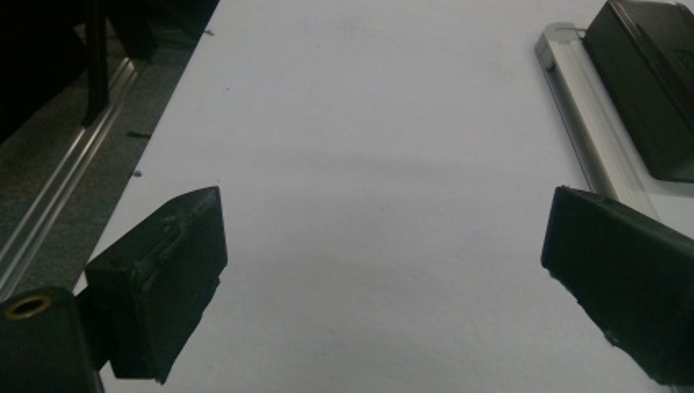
Q1. Which sits further from the lens, the surface at column 547, row 176 or the surface at column 424, row 313?
A1. the surface at column 547, row 176

Q2. I want to know how far the surface at column 464, row 202 is from the surface at column 429, row 357.
A2. about 3.0 inches

Q3. Kindly provide the distance between the surface at column 424, row 313 and the surface at column 333, row 365.
A3. about 1.6 inches

Q4. For the log: distance between the surface at column 572, row 177 and the surface at column 274, row 210?
A4. about 6.2 inches

Q5. Guess how far the surface at column 274, row 210 is from the lens.
A5. about 6.6 inches

Q6. Identify the one closer to the camera: the surface at column 429, row 357 or the surface at column 572, row 177.
A6. the surface at column 429, row 357

